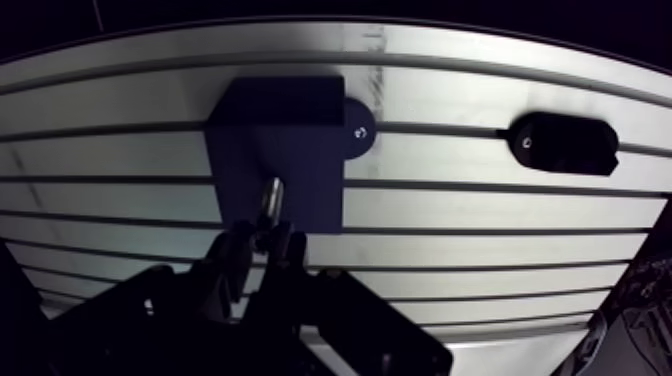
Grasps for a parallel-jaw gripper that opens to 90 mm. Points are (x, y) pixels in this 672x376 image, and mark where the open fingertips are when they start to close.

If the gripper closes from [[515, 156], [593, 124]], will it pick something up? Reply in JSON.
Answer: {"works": false, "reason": "slips"}

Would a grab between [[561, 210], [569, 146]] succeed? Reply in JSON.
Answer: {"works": false, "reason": "finger_hits_object"}

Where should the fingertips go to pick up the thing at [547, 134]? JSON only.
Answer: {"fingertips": [[570, 175], [573, 103]]}

